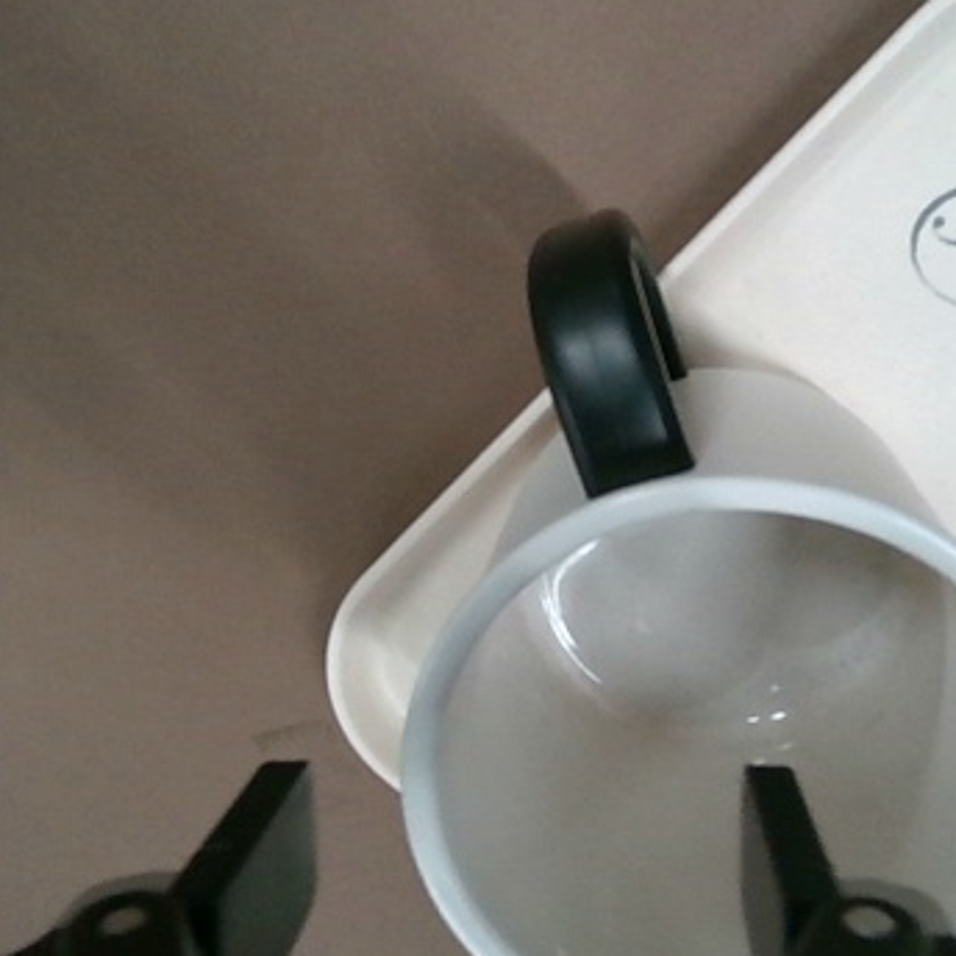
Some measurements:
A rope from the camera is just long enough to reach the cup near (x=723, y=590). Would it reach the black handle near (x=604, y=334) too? yes
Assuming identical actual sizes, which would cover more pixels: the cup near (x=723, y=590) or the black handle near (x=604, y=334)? the black handle
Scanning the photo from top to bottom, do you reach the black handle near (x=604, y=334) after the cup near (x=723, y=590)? no
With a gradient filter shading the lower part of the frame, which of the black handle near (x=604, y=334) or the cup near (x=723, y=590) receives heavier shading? the cup
